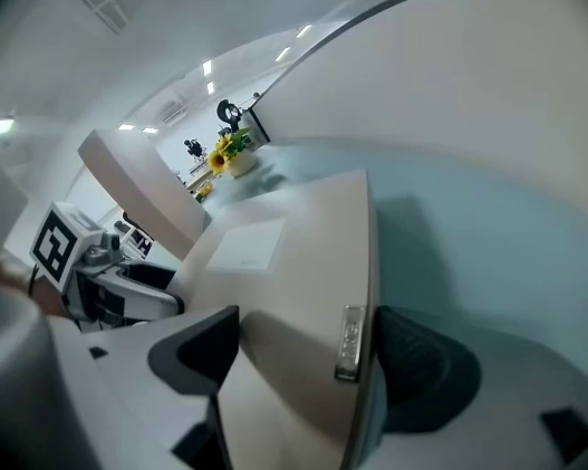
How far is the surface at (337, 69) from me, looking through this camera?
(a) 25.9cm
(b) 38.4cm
a

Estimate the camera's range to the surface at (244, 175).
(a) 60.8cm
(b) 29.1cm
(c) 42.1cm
a

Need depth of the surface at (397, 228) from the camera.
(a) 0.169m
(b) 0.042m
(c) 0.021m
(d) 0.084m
a

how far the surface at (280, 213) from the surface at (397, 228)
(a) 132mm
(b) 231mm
a

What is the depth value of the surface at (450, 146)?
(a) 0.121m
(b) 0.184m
b

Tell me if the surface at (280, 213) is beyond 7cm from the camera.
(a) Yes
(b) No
a

